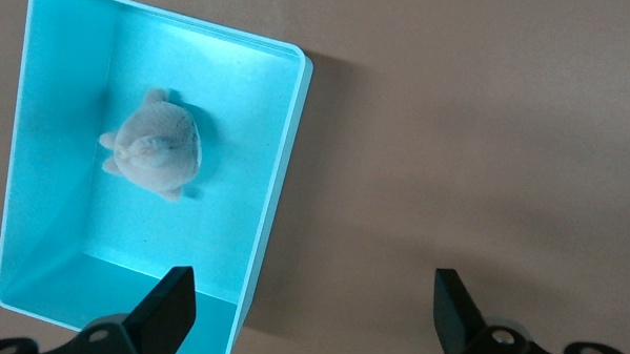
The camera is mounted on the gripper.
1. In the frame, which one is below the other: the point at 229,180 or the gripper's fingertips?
the gripper's fingertips
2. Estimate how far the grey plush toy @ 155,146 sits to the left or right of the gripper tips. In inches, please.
left by 6.1 in
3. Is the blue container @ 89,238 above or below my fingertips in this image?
above
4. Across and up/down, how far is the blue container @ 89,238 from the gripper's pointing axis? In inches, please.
left by 11.4 in and down by 3.4 in
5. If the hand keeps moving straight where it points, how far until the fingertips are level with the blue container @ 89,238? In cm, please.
~31.3 cm
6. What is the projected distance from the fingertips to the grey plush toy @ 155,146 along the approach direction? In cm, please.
~20.5 cm
